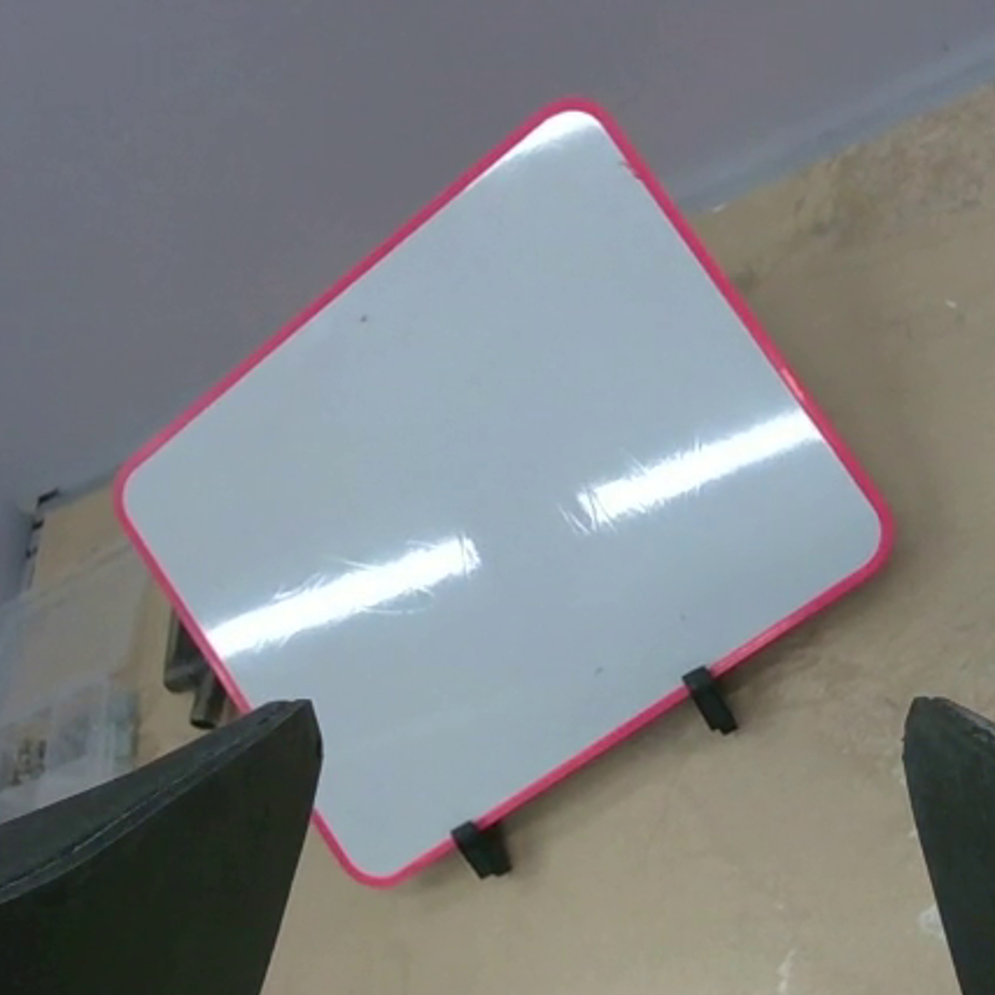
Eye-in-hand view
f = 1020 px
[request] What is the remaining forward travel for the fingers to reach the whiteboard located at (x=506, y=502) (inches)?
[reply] 11.4in
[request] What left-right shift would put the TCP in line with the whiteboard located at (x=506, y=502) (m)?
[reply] left: 0.054m
